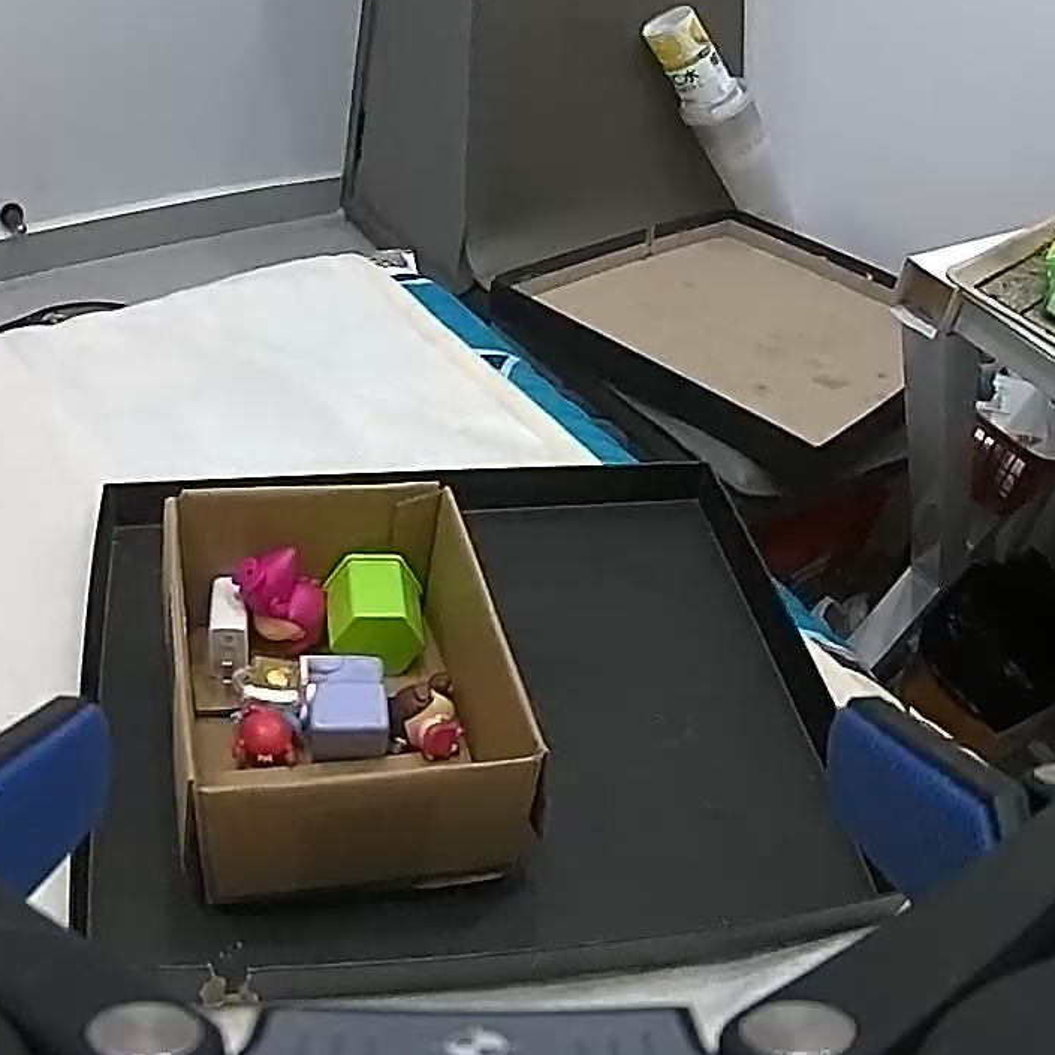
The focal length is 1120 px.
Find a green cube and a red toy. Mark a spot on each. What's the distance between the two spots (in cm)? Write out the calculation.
Green cube: at (371, 594), depth ≈ 61.4 cm
Red toy: at (262, 737), depth ≈ 56.0 cm
Gap across the image ≈ 8.7 cm
Depth gap = 61.4 − 56.0 = 5.4 cm
Straight-line distance = √(gap across the image² + depth gap²) = √(8.7² + 5.4²) = 10.2 cm
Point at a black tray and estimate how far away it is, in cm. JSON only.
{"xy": [671, 675], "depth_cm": 66.7}
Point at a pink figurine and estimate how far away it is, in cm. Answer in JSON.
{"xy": [288, 608], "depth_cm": 61.3}
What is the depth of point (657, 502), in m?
0.797
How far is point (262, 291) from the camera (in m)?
0.973
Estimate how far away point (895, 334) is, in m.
1.126
